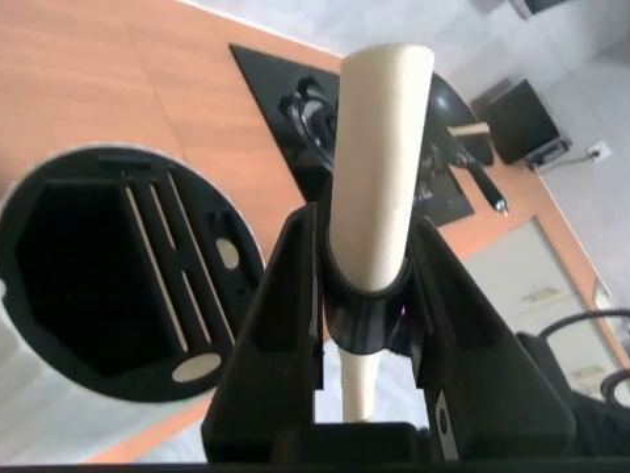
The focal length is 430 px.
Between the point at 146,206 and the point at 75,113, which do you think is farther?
the point at 75,113

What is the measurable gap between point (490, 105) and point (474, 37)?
0.538m

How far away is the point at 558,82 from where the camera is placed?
1.746m

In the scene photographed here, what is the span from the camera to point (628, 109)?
64.17 inches

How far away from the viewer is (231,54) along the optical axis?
2.442 feet

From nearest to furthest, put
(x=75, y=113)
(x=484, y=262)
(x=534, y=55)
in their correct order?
(x=75, y=113), (x=534, y=55), (x=484, y=262)

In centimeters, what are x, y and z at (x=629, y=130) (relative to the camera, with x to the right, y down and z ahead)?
(125.7, -42.3, 163.5)

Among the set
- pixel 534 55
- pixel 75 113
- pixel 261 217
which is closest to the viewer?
pixel 75 113

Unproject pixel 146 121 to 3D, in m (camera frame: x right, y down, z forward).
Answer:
(-0.207, -0.142, 0.528)

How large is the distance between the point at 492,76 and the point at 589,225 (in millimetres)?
790

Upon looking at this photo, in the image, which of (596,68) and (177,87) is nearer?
(177,87)

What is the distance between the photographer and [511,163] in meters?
1.668

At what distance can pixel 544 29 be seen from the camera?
132.3 centimetres

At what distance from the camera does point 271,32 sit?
0.907 meters

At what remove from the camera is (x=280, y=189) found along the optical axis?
65.9 cm

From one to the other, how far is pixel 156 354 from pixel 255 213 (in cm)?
40.5

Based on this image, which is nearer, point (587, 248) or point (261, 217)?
point (261, 217)

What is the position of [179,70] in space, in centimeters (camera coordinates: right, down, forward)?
(-19.6, -24.1, 62.0)

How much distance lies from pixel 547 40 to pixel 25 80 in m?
1.534

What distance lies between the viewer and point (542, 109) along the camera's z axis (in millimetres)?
1591

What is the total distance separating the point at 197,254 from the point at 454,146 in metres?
0.854

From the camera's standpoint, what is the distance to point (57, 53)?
0.473m
